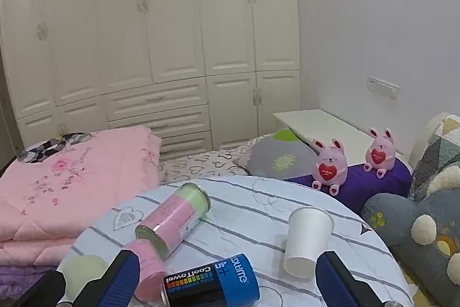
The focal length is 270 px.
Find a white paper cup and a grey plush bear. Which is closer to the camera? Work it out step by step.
White paper cup: at (311, 227), depth ≈ 35.6 cm
Grey plush bear: at (448, 240), depth ≈ 54.6 cm
Compare the depths: 35.6 < 54.6
Answer: white paper cup
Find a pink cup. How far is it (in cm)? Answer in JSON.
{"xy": [153, 271], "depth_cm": 32.0}
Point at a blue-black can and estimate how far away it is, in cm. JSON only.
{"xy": [220, 287], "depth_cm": 28.9}
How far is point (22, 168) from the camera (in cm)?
113.3
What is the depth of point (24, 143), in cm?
173.1
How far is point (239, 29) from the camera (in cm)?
176.8
